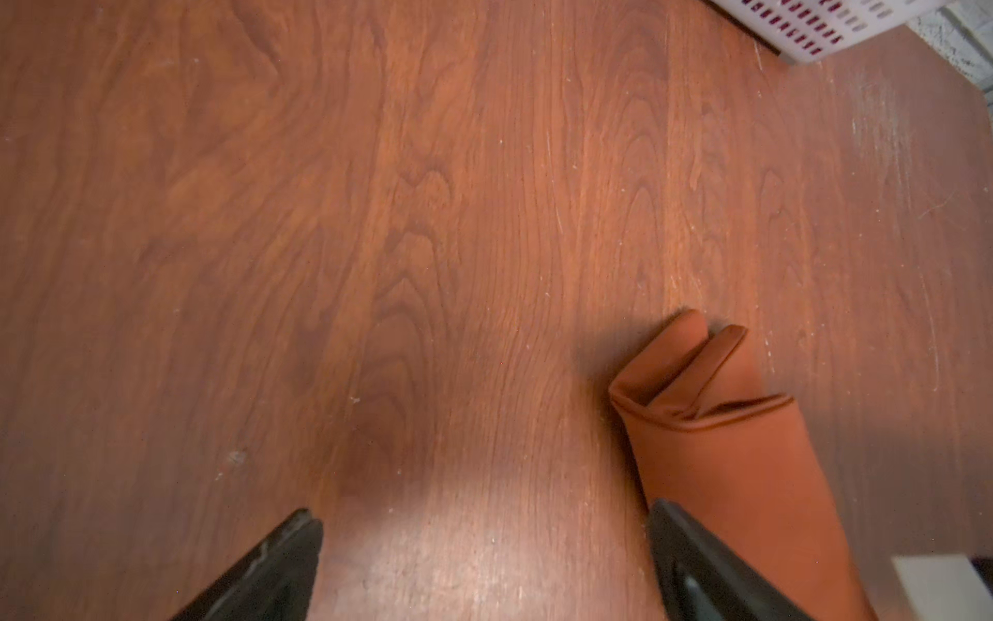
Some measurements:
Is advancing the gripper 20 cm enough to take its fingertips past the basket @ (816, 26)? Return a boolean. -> false
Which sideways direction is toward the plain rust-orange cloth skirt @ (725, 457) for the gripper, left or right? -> right
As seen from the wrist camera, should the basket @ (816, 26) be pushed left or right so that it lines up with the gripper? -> left
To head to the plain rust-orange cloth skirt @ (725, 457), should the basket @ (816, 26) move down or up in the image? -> down
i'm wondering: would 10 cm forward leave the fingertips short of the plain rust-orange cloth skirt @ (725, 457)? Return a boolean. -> false
